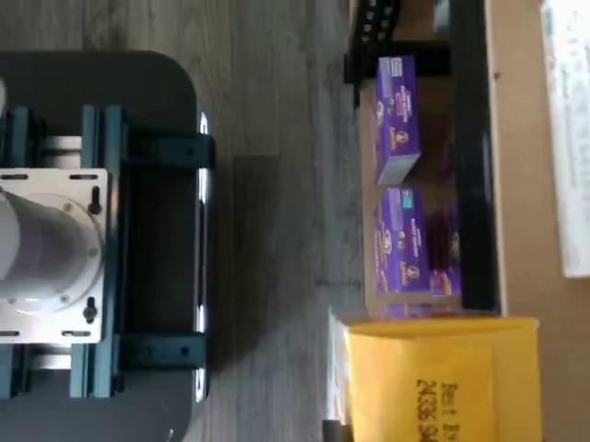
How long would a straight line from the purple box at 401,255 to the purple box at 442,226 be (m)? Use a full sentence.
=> A string stretched from the purple box at 401,255 to the purple box at 442,226 would measure 0.148 m.
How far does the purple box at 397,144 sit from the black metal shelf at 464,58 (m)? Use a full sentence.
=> The straight-line distance between the black metal shelf at 464,58 and the purple box at 397,144 is 0.415 m.
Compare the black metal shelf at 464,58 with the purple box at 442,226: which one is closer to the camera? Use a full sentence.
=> Between the black metal shelf at 464,58 and the purple box at 442,226, the one more in the foreground is the black metal shelf.
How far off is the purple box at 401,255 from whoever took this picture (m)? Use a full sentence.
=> From the look of it, the purple box at 401,255 is 0.731 m from the camera.
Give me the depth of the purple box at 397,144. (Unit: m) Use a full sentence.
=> The purple box at 397,144 appears at a camera distance of 0.749 m.
